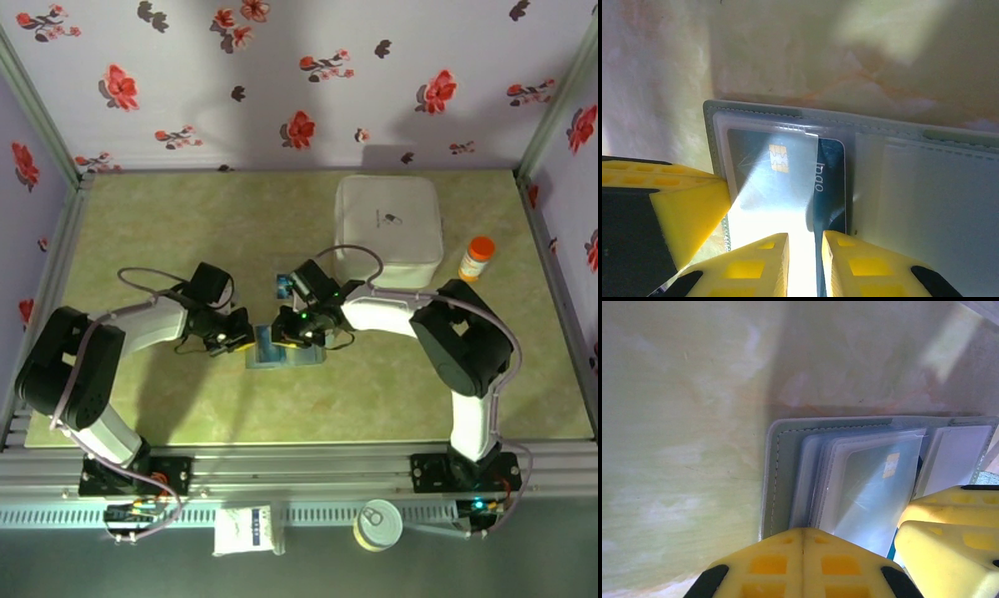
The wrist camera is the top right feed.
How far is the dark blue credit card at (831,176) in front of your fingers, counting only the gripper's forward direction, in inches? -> 0.2 inches forward.
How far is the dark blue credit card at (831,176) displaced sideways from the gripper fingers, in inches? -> Around 0.3 inches right.
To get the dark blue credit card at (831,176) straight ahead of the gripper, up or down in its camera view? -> Shift up.
